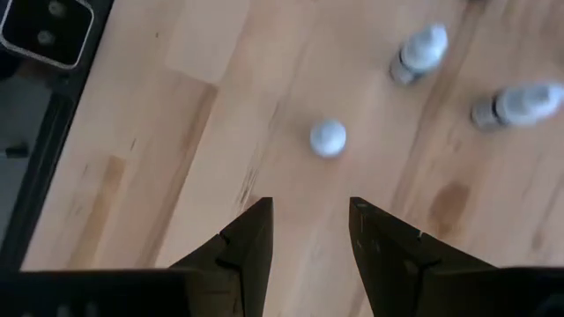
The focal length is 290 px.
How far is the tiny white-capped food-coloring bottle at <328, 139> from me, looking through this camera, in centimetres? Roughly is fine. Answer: 13
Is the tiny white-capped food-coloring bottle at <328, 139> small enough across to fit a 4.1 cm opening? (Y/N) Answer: Y
